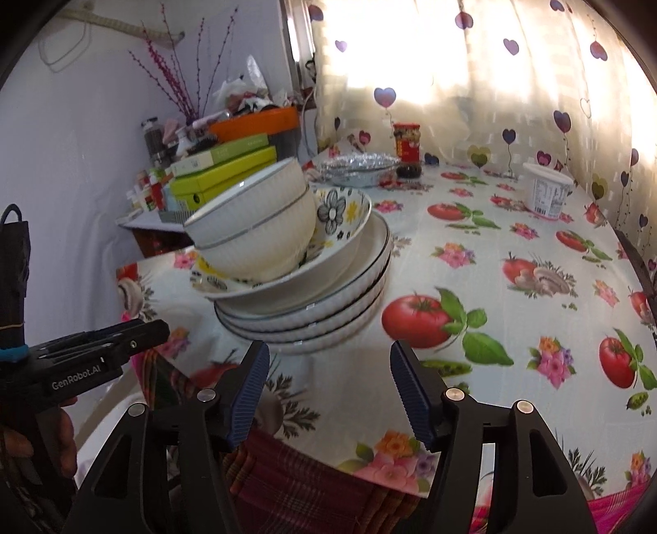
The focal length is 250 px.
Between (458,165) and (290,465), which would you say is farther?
(458,165)

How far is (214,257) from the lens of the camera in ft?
0.611

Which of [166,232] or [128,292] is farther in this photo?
[166,232]

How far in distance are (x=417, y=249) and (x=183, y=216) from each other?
0.530 m

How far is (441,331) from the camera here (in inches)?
8.12

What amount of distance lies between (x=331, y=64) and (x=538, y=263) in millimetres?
690

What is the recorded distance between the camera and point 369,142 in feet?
2.277

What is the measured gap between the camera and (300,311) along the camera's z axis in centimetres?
16.2

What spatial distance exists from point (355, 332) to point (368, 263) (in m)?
0.072

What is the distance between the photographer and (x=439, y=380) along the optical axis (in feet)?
0.264

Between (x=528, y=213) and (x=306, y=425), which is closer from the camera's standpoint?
(x=306, y=425)

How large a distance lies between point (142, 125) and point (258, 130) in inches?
26.07

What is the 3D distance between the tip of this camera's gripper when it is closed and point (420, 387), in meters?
0.060

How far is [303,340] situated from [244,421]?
4.34 inches

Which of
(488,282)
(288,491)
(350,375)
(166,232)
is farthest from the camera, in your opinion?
(166,232)

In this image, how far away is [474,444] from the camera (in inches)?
1.91

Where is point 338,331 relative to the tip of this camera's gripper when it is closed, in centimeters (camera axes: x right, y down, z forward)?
(0.7, 0.3, 5.9)

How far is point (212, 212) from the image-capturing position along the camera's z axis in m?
0.158

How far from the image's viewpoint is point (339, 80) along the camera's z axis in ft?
1.900

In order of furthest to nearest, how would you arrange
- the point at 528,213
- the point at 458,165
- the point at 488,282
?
the point at 458,165
the point at 528,213
the point at 488,282

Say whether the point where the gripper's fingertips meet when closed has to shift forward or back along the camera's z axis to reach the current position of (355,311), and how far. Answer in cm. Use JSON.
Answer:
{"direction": "forward", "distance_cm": 5.7}

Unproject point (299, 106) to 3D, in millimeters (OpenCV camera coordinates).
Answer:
(-95, -581, 705)

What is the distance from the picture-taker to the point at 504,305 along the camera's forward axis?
213 mm

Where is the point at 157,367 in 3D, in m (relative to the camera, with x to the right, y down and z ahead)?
(-0.185, 0.096, 0.218)

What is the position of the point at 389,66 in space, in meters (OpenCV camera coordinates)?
(0.172, -0.595, 0.505)

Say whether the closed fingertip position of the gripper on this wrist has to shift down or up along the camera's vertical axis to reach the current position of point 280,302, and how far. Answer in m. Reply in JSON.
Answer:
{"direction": "up", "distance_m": 0.020}

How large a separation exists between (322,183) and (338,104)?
0.308 meters
